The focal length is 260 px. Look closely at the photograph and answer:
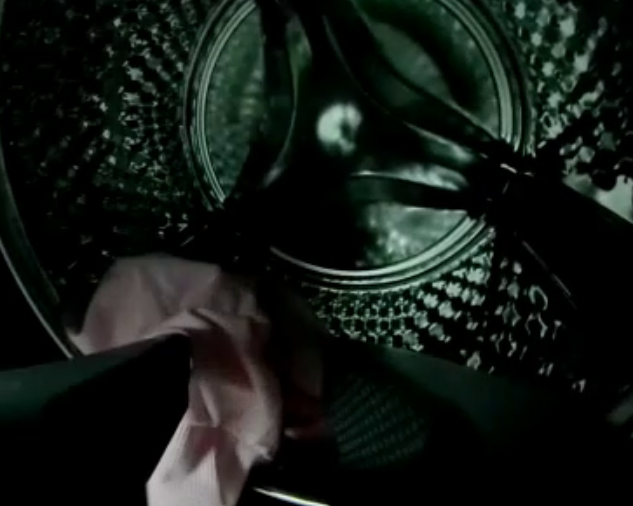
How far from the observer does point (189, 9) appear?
0.770ft

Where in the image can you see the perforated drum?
[403,121]

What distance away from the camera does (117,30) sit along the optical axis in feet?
0.57

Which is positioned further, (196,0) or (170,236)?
(170,236)

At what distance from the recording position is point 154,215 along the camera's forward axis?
349 millimetres

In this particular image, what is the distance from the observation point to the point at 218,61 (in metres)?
0.34

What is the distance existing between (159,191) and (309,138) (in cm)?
25.5

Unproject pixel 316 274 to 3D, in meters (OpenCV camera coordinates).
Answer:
(0.000, 0.038, 0.468)

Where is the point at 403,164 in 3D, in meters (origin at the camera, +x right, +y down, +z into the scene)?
(0.130, -0.124, 0.370)

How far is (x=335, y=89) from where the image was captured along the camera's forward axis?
35.1cm

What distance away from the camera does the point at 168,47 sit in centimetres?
25.8

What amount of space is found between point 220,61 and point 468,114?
383 mm

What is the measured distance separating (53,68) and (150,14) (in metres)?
0.14

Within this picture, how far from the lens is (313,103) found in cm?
36.3

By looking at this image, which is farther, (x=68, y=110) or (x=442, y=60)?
(x=442, y=60)

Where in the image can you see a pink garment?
(211, 382)

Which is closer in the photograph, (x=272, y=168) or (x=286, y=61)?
(x=286, y=61)

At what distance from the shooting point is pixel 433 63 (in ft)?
0.94

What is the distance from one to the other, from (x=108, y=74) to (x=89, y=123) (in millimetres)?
65
